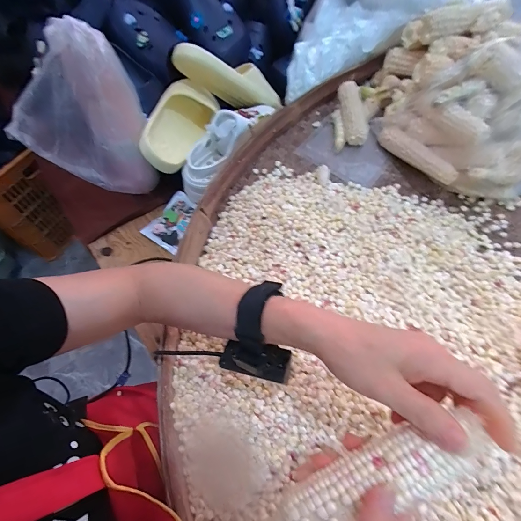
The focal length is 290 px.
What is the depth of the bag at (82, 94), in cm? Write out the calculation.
Opposite edges: (11, 117), (159, 177)
Actual size ≈ 25.5 cm
Size in pixels = √((159 - 11)² + (177 - 117)²) = 160 px
Distance = focal length · actual size / size in pixels = 290 · 25.5 / 160 = 46.2 cm
